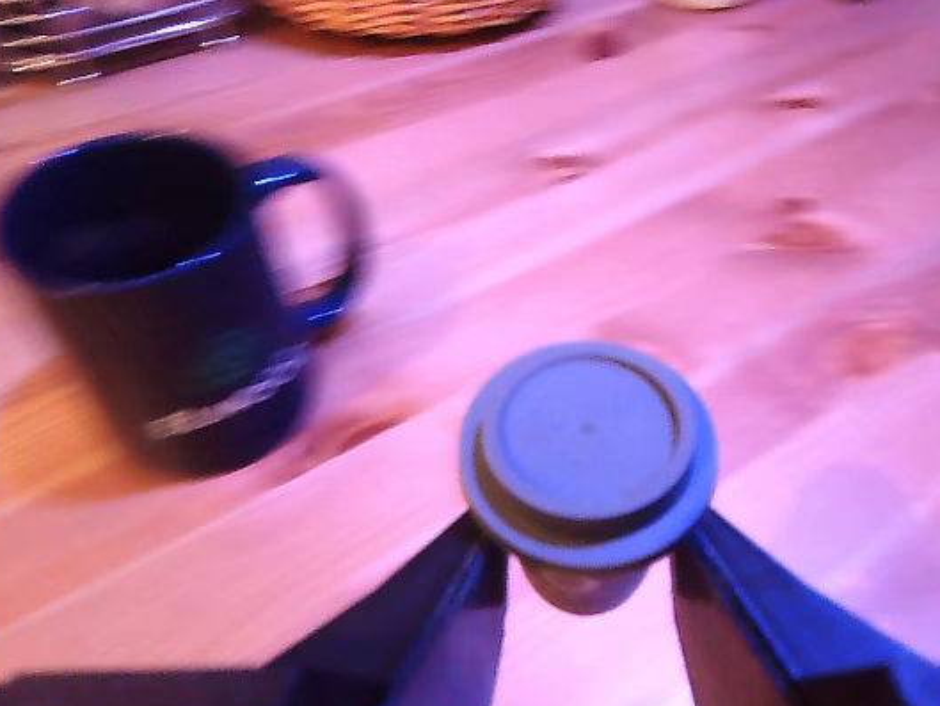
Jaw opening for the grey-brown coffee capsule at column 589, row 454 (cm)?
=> 3.4
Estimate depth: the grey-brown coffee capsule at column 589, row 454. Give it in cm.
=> 10.2
